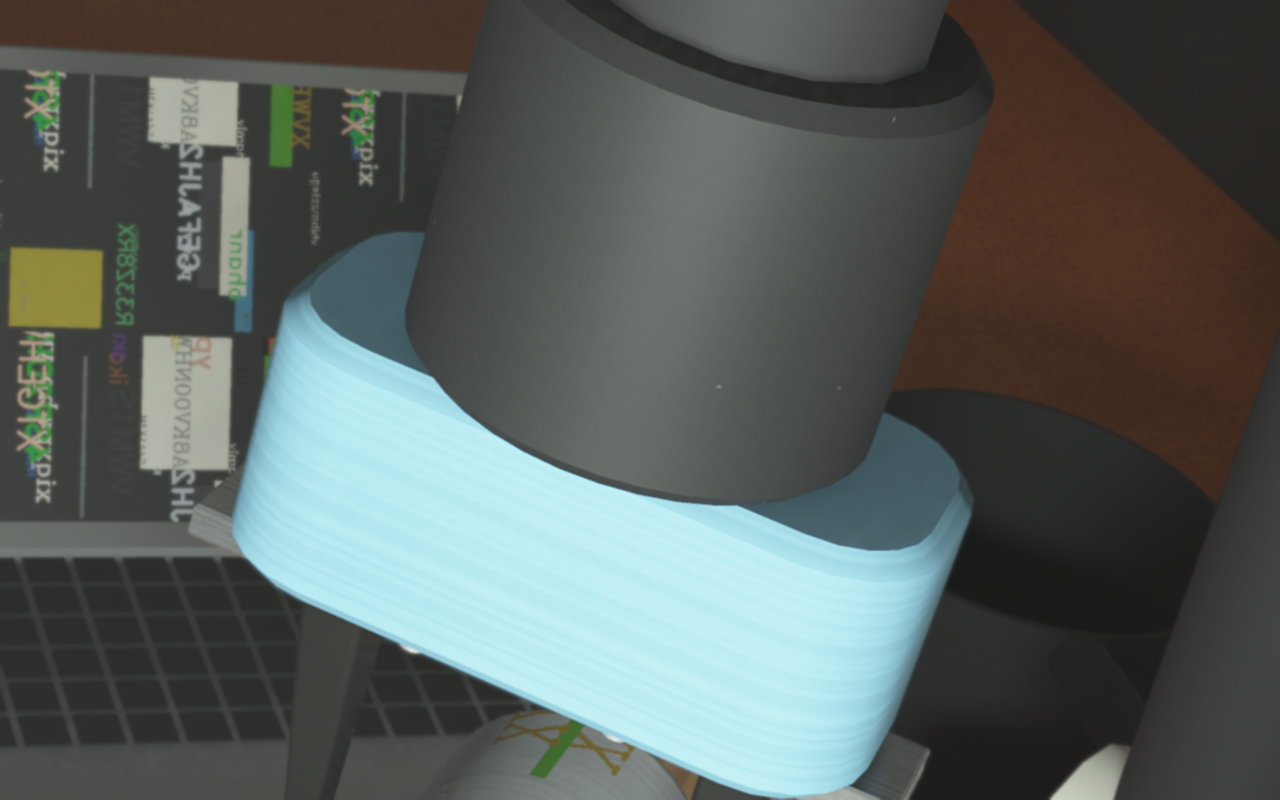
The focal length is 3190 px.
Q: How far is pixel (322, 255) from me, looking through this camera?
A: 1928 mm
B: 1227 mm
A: B
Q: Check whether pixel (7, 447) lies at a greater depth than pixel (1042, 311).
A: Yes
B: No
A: B
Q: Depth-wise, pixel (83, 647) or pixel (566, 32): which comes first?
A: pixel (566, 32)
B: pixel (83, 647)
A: A
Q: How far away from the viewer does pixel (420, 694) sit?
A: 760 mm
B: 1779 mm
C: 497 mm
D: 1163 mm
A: D
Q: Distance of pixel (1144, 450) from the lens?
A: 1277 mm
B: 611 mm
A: A
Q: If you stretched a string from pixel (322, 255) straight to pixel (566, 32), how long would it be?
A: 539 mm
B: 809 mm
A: B
